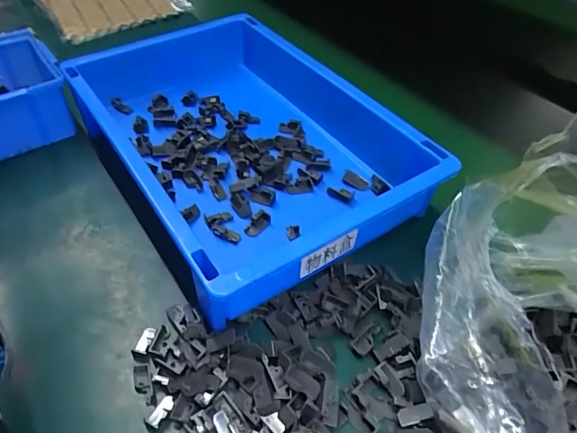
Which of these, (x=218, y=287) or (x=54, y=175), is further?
(x=54, y=175)

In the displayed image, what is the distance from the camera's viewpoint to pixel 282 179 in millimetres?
375

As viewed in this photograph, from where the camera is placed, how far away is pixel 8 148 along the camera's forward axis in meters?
0.402

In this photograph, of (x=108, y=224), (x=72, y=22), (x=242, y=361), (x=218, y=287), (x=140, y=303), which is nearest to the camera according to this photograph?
(x=218, y=287)

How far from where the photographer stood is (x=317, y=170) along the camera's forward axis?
0.391m

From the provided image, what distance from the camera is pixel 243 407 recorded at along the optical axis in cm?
26.1

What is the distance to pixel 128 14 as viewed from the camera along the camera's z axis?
2.021ft

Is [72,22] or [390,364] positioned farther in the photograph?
[72,22]

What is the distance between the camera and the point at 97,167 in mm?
418

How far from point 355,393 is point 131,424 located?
135 millimetres

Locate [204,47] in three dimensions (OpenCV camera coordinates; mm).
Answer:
(-92, -186, 476)

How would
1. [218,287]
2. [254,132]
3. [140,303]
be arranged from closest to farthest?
[218,287], [140,303], [254,132]

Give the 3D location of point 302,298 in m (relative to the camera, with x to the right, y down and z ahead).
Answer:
(0.010, 0.059, 0.319)

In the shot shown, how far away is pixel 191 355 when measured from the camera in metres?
0.285

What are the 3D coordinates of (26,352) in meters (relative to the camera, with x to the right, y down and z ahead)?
(-0.175, 0.090, 0.289)

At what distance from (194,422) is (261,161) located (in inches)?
8.41

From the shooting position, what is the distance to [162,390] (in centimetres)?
26.9

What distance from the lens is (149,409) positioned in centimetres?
26.6

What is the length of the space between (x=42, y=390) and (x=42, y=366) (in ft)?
0.054

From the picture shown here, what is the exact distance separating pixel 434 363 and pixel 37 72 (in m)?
0.480

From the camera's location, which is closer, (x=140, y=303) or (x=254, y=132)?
(x=140, y=303)

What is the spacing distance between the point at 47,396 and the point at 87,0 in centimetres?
60.1

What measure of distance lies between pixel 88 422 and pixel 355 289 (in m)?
0.190
